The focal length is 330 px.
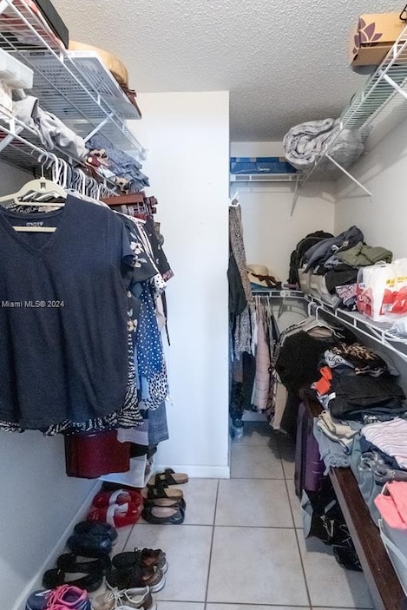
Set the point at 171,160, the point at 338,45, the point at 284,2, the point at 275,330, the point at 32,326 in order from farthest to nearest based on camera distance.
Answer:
the point at 275,330
the point at 171,160
the point at 338,45
the point at 284,2
the point at 32,326

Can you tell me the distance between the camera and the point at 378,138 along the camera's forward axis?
1756 mm

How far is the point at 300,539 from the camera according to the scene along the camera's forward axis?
5.29 ft

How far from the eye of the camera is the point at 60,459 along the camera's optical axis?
1635 millimetres

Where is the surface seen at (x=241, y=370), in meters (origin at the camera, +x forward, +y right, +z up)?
(2.36, 0.28, -0.47)

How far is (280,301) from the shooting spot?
2.74 metres

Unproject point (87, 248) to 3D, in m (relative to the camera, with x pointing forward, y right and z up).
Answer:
(1.03, -0.34, 0.17)

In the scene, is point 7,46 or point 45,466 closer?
point 7,46

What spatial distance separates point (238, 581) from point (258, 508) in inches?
18.5

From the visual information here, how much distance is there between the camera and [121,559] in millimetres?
1502

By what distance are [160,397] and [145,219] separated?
78cm

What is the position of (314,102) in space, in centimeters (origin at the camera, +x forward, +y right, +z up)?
(194, 67, 121)

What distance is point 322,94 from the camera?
1841 mm

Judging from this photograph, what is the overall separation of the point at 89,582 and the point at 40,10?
199 centimetres

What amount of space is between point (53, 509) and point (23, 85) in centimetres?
166

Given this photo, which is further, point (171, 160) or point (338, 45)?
point (171, 160)

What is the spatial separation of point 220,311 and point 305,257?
644 millimetres

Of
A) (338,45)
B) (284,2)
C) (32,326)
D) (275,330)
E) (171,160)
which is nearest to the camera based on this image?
(32,326)

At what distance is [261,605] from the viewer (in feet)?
4.28

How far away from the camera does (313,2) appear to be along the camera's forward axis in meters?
1.20

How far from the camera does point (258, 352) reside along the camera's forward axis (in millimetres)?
2308

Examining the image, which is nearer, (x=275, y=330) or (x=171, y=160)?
(x=171, y=160)

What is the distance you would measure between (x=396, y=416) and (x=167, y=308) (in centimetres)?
138
